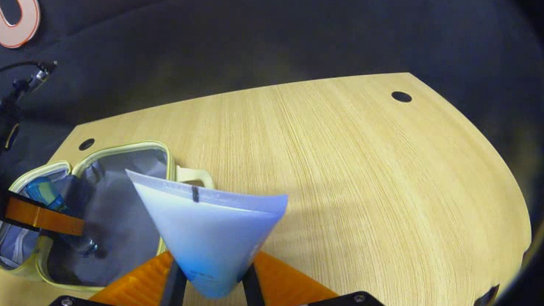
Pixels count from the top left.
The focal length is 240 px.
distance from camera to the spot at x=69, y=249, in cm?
24.0
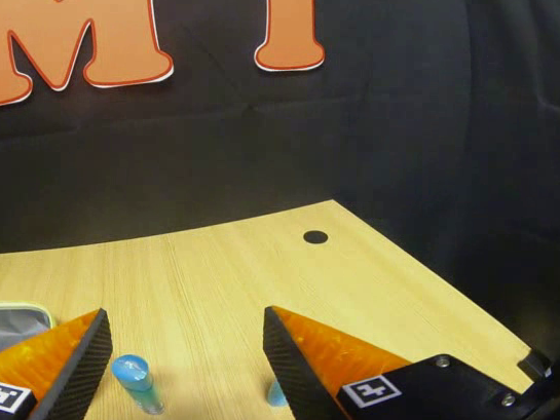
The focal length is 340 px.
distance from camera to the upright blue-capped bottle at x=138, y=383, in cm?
25.5
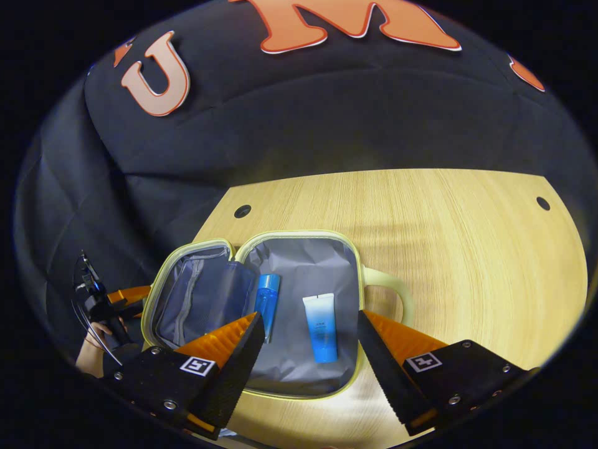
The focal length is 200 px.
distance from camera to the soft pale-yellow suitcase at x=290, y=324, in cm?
27.9
